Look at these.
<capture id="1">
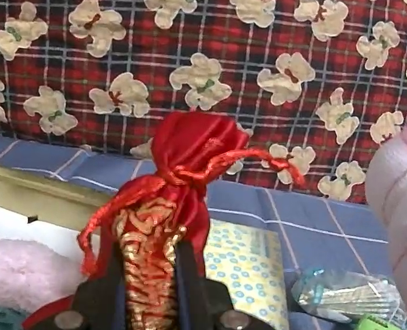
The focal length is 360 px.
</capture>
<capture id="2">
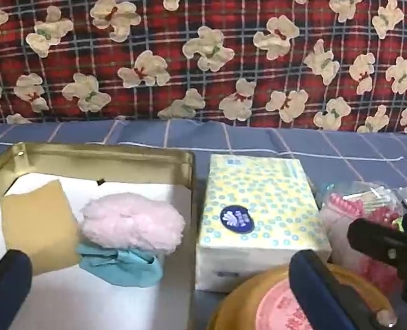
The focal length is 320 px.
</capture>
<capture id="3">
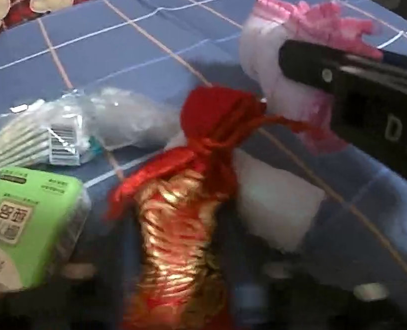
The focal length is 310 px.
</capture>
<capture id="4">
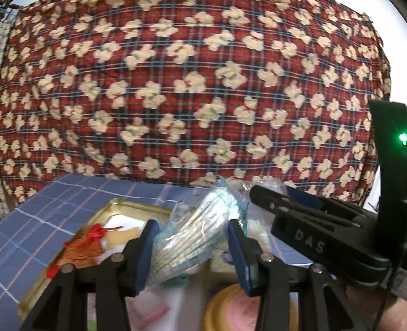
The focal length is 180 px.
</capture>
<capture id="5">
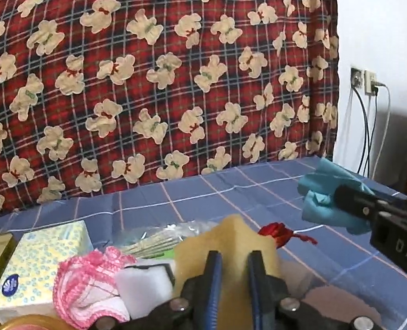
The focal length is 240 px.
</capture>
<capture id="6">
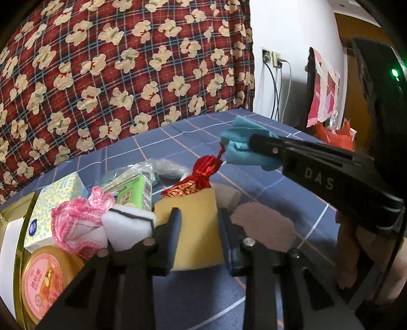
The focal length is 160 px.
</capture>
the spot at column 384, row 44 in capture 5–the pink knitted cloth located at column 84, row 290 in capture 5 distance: 1110 millimeters
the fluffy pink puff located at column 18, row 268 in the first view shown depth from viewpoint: 144 millimeters
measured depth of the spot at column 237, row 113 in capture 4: 439 millimeters
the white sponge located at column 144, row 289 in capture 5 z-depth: 122 millimeters
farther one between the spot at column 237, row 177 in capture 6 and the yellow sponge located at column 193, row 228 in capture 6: the spot at column 237, row 177 in capture 6
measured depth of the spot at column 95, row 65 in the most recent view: 261 millimeters
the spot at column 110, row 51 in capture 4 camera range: 361 millimeters
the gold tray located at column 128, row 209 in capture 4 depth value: 318 millimeters
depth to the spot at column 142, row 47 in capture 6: 311 millimeters
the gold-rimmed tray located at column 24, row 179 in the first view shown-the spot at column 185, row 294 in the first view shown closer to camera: the spot at column 185, row 294 in the first view shown
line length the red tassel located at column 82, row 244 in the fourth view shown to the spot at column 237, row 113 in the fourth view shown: 432 millimeters
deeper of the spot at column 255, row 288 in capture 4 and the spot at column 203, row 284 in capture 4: the spot at column 203, row 284 in capture 4
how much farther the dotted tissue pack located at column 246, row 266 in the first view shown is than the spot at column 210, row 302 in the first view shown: 125 millimeters
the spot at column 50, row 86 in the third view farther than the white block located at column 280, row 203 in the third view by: 98 millimeters
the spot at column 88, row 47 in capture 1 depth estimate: 398 millimeters
